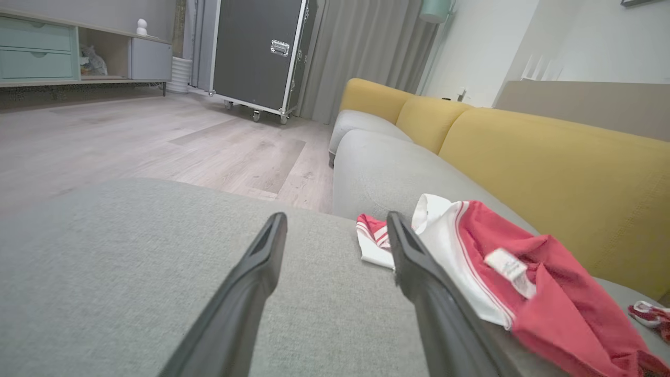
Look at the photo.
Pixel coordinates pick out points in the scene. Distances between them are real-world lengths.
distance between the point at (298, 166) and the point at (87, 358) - 1.5 meters
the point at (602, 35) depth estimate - 1.3 meters
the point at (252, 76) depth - 2.2 meters
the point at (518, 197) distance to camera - 0.9 meters
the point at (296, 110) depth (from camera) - 3.3 meters
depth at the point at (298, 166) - 1.7 meters
